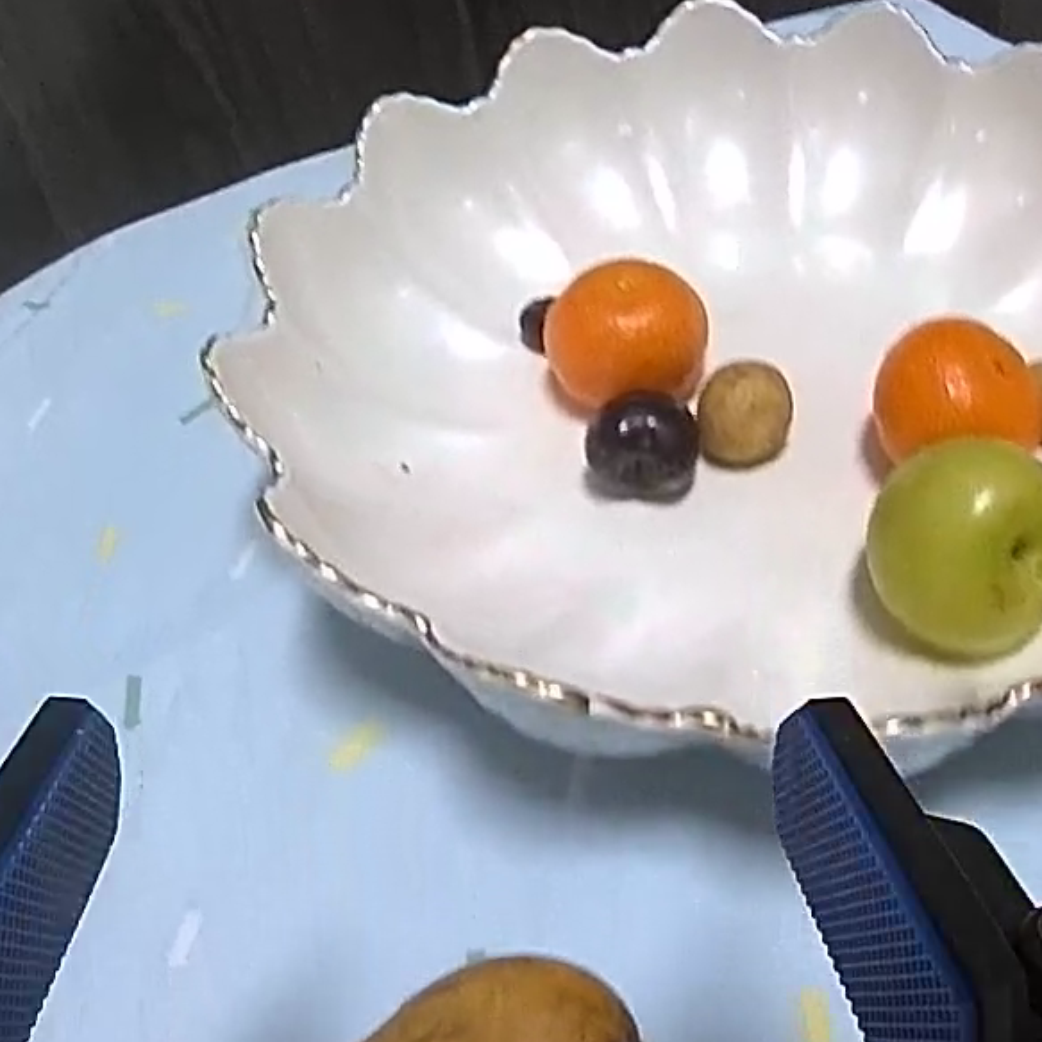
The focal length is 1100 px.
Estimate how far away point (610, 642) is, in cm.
25.5
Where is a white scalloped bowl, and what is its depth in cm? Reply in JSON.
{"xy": [839, 183], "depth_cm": 35.1}
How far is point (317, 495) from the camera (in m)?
0.256
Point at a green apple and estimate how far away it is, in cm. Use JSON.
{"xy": [969, 538], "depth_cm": 21.1}
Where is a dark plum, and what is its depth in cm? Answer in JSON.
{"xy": [640, 442], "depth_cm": 27.5}
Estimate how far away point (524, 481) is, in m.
0.301
